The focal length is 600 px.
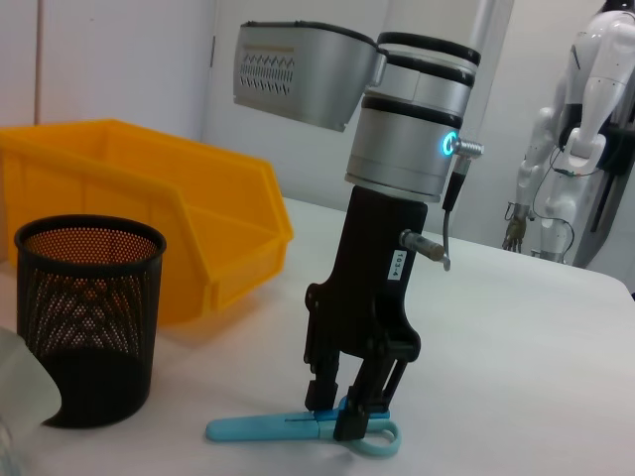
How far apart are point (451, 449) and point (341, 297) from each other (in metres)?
0.138

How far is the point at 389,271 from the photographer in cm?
32.8

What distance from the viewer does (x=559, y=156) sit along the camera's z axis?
195.5 cm

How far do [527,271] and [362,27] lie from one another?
0.390m

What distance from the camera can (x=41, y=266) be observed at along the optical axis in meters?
0.320

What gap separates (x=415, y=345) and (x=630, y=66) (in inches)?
67.63

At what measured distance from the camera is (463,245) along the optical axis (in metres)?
0.814

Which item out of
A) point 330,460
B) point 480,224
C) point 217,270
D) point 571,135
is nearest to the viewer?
point 330,460

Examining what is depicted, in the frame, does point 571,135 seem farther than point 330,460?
Yes

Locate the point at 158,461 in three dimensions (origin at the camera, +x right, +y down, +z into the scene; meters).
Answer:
(-0.085, 0.124, 0.340)

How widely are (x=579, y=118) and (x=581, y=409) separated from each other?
1712 mm

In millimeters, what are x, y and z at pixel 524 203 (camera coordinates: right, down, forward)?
(846, -145, 2408)

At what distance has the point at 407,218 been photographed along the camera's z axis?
12.60 inches

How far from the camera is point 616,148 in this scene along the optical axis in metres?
1.915

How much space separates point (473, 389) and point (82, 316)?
0.295m

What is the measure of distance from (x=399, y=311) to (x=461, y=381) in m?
0.170

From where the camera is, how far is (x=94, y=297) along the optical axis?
32.9cm

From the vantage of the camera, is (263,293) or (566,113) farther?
(566,113)

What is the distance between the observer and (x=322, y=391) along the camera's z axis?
1.244 ft

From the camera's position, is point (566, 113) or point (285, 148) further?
point (566, 113)

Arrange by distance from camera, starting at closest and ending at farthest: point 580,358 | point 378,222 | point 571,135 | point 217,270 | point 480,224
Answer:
point 378,222, point 217,270, point 580,358, point 571,135, point 480,224

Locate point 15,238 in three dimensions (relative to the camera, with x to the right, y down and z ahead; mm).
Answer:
(-163, -1, 337)

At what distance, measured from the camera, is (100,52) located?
0.603 metres
